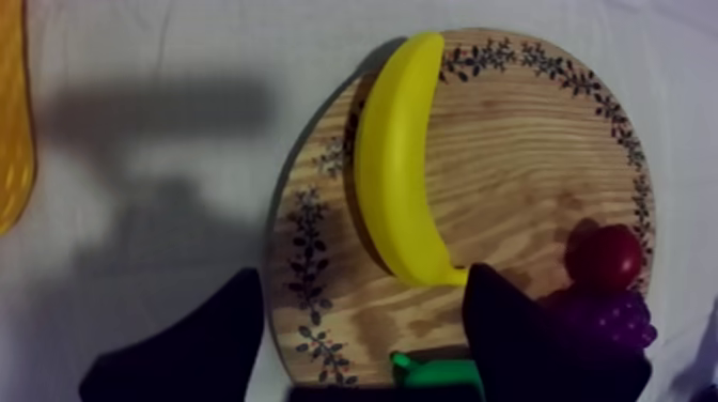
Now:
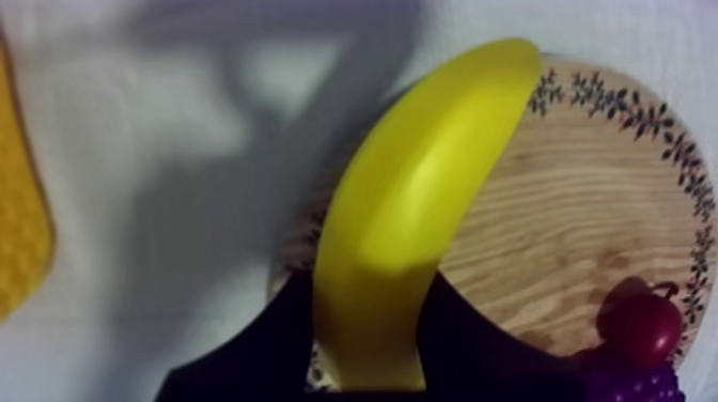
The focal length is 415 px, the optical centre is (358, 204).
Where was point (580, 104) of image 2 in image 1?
[529, 66]
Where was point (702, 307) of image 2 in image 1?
[650, 250]
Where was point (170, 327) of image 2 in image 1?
[161, 278]
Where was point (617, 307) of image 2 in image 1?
[580, 245]
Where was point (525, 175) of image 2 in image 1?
[491, 120]
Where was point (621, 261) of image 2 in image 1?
[576, 203]
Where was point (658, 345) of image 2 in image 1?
[624, 268]
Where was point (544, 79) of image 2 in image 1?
[501, 45]
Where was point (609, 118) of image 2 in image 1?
[551, 78]
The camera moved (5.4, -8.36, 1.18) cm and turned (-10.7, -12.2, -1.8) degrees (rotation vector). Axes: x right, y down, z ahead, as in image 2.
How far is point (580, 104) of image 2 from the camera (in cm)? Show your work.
In image 1: (529, 66)
Lens distortion: too large to triangulate
Depth ≈ 19.8 cm
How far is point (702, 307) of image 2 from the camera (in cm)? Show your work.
In image 1: (650, 250)
Lens distortion: too large to triangulate
Depth ≈ 23.7 cm
